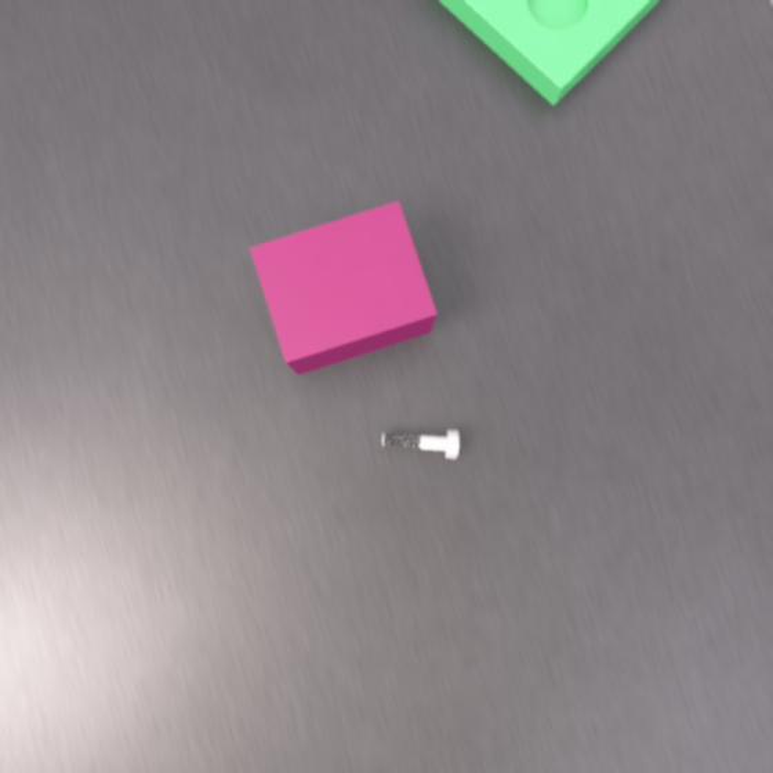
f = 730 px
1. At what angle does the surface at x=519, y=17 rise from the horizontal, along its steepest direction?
0°
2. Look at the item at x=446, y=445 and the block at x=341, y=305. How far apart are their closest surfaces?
3.3cm
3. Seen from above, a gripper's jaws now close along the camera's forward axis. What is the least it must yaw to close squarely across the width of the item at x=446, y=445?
4°
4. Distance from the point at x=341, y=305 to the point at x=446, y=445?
7.0cm
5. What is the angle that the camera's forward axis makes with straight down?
6°
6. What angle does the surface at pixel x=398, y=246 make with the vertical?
90°
